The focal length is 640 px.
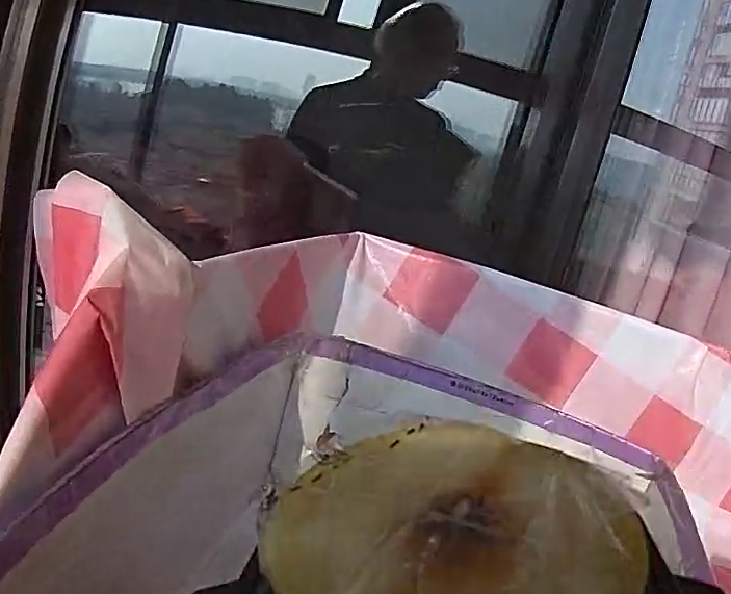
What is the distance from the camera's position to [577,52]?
0.525 m

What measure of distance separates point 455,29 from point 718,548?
0.538 metres

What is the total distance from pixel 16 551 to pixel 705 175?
2.596ft

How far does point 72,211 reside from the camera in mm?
293

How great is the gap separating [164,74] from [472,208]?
34.2cm

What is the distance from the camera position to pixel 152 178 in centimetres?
63.9

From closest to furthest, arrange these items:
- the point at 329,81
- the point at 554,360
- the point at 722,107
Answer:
the point at 554,360 → the point at 329,81 → the point at 722,107

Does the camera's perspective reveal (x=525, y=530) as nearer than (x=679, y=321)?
Yes

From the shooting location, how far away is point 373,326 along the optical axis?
49.5cm

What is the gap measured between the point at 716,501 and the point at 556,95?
385 mm

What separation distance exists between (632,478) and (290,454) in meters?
0.223

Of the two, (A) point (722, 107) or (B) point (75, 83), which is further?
(A) point (722, 107)

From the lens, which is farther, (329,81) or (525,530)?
(329,81)

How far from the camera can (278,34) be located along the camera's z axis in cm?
60.6

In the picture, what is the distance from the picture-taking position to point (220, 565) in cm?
34.6

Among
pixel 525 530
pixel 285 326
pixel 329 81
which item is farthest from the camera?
pixel 329 81

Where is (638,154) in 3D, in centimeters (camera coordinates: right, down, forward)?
(32.3, -17.9, 71.2)

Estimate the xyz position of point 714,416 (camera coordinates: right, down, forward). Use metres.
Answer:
(0.284, 0.094, 0.461)

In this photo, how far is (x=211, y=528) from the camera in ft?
1.148

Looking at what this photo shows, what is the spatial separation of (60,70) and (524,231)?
18.89 inches

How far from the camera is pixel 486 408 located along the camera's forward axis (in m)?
0.388

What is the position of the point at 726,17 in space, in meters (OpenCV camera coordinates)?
(0.421, -0.358, 0.641)

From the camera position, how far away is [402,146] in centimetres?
62.5
